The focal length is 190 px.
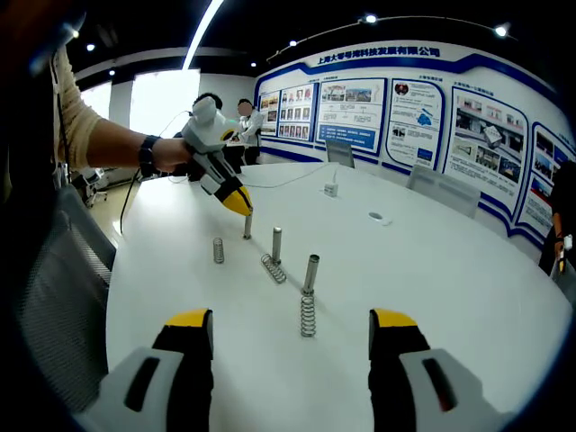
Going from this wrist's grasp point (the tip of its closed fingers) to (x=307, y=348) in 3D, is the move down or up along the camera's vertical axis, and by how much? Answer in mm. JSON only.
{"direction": "down", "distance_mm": 64}

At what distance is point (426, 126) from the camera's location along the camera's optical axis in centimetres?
143.3

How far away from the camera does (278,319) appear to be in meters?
0.190

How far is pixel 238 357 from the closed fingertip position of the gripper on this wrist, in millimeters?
86

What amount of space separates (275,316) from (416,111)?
228.1 centimetres

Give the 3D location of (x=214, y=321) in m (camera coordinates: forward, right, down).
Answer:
(0.174, -0.083, 0.108)

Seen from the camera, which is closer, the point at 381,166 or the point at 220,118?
the point at 220,118

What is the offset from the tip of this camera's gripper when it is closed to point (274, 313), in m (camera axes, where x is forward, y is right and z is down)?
(0.071, -0.023, 0.041)

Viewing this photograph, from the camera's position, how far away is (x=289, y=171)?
865mm

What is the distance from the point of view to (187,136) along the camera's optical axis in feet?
0.763

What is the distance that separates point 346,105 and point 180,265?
2729 millimetres

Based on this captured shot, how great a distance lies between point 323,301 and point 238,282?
0.111 m

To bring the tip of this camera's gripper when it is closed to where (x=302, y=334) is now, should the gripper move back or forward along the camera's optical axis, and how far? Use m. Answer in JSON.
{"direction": "forward", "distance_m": 0.047}

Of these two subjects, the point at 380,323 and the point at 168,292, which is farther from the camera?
the point at 168,292

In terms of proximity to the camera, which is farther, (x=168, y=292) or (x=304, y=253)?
(x=304, y=253)

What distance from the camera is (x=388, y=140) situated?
73.99 inches

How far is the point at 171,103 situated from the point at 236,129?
4494 mm

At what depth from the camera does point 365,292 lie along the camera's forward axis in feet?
0.764

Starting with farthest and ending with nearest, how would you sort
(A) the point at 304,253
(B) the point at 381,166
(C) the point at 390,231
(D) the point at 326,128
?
(D) the point at 326,128
(B) the point at 381,166
(C) the point at 390,231
(A) the point at 304,253

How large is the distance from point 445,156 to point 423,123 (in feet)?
1.377

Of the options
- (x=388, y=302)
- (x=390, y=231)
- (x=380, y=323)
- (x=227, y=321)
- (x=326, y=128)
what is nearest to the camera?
(x=380, y=323)

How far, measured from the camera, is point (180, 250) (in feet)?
0.907

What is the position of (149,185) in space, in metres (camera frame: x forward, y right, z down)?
(0.589, -0.559, -0.146)

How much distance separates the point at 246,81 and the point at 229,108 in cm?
87.5

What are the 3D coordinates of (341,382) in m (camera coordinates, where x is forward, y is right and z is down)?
(0.123, 0.046, 0.146)

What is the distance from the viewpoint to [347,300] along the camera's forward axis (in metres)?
0.221

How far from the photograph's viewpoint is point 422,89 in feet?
4.204
